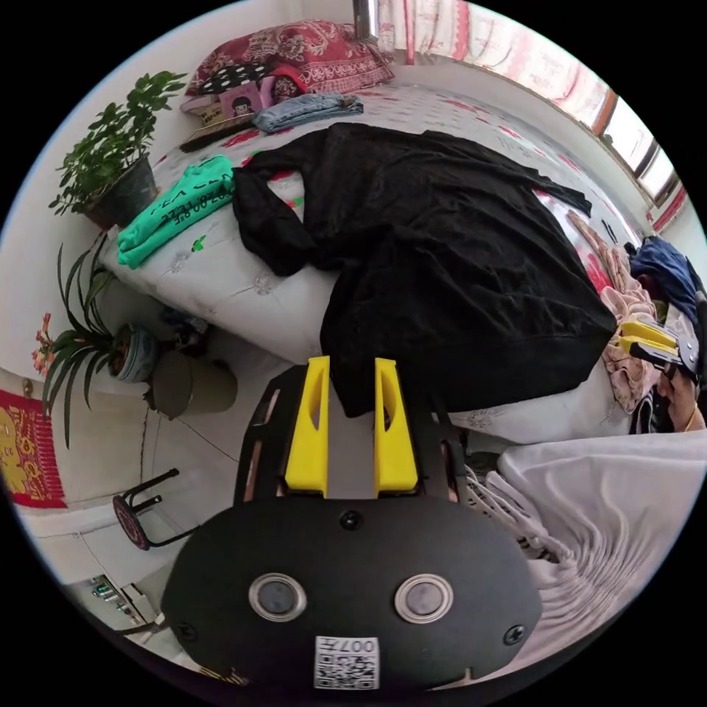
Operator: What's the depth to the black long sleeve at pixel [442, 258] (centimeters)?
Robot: I'd estimate 24.1 centimeters.
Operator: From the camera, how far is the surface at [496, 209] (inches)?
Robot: About 10.7 inches.
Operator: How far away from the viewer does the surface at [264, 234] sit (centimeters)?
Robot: It's roughly 22.4 centimeters from the lens.
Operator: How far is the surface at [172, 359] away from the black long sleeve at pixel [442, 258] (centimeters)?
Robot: It comes to 101.8 centimeters.
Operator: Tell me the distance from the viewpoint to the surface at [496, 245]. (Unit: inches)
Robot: I'd say 10.2 inches.
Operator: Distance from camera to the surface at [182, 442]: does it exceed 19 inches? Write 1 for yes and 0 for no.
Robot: 1
